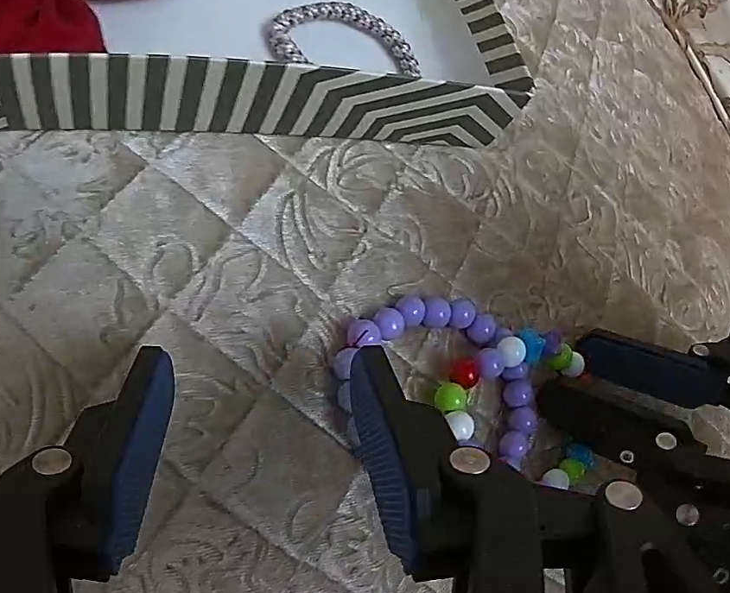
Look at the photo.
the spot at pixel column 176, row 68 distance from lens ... 0.128 m
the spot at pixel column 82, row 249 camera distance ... 0.135 m
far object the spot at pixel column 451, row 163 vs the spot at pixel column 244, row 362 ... the spot at pixel column 451, row 163
